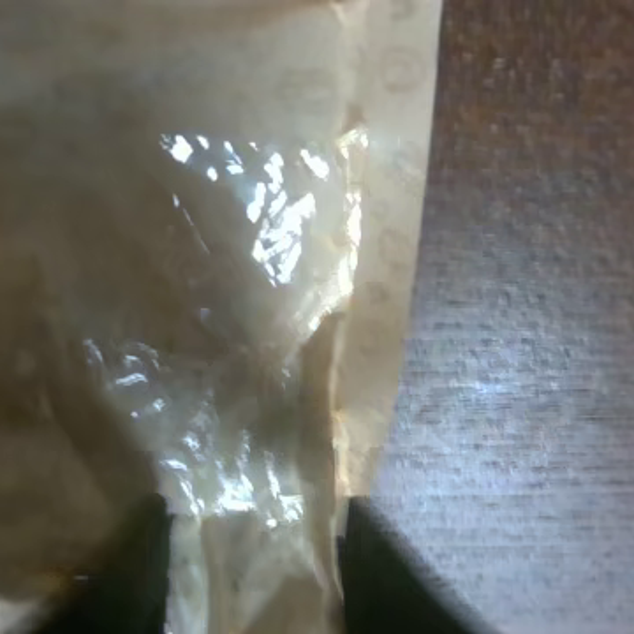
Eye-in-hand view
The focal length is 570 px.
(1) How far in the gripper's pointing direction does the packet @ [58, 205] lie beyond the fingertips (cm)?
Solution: Close to 2.8 cm.
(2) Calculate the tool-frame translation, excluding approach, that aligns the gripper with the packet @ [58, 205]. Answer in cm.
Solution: It's 3.4 cm left and 4.7 cm up.
